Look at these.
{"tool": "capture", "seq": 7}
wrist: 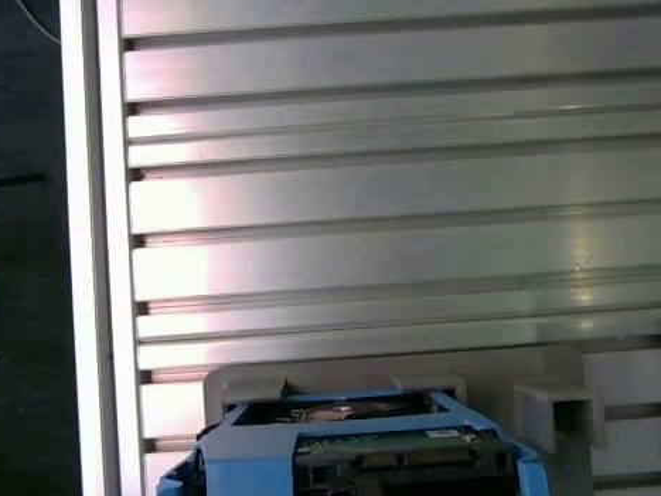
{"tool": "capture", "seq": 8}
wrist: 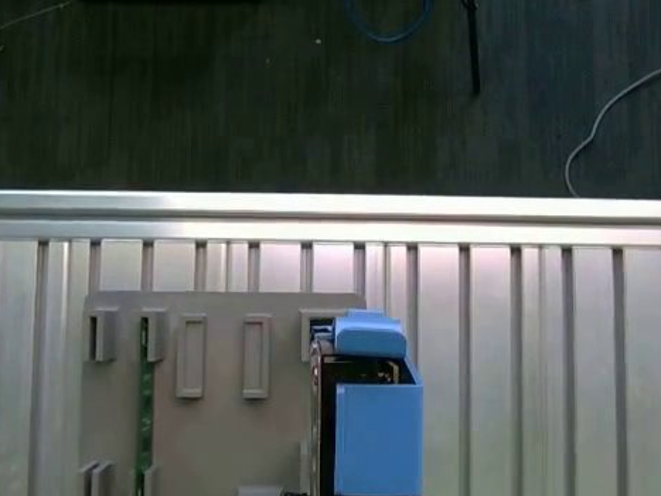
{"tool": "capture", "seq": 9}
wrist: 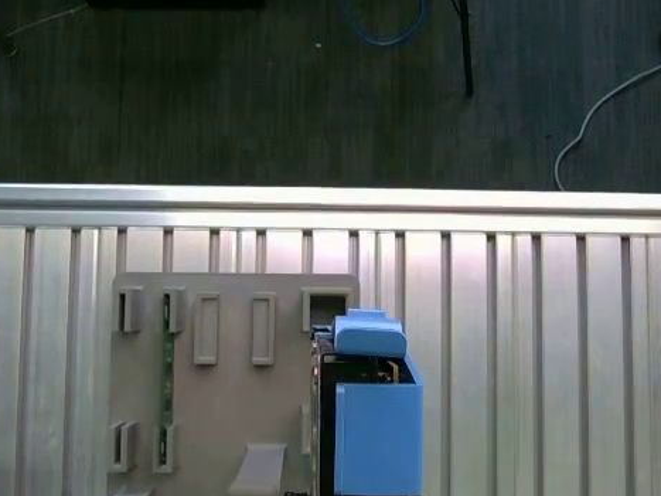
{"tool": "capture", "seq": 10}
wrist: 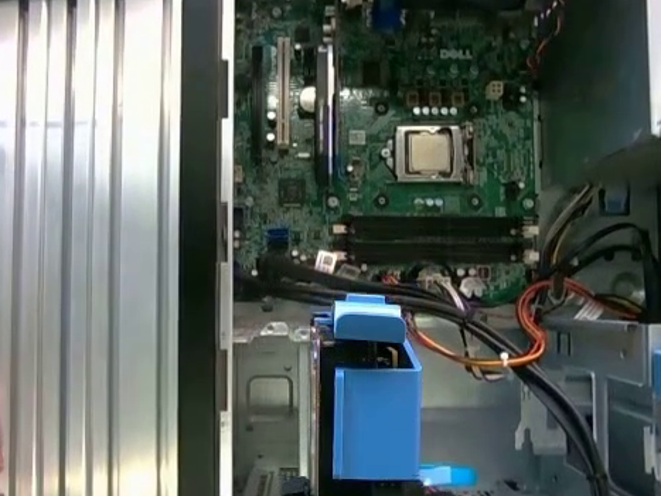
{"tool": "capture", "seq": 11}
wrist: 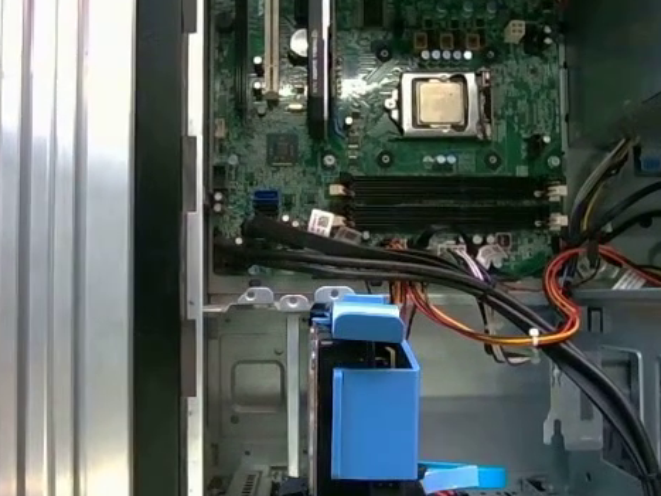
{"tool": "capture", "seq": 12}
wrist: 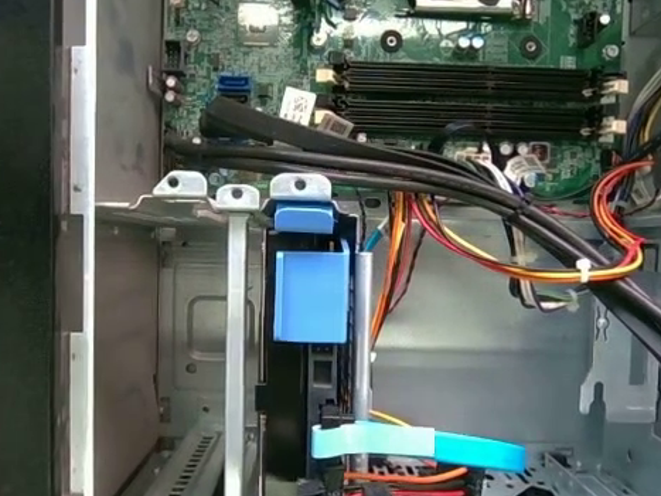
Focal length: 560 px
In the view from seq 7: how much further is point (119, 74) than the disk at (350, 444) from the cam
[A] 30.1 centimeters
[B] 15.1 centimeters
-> [B] 15.1 centimeters
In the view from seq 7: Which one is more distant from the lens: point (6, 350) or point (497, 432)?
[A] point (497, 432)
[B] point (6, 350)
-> [B] point (6, 350)
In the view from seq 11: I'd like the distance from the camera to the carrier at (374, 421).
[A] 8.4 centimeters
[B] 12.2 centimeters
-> [B] 12.2 centimeters
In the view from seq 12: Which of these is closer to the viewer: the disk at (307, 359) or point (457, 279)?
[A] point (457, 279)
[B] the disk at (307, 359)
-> [B] the disk at (307, 359)
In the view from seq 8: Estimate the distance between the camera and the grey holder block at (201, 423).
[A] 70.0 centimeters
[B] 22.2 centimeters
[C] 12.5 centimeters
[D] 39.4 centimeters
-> [D] 39.4 centimeters
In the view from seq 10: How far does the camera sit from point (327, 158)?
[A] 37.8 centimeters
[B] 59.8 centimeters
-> [A] 37.8 centimeters
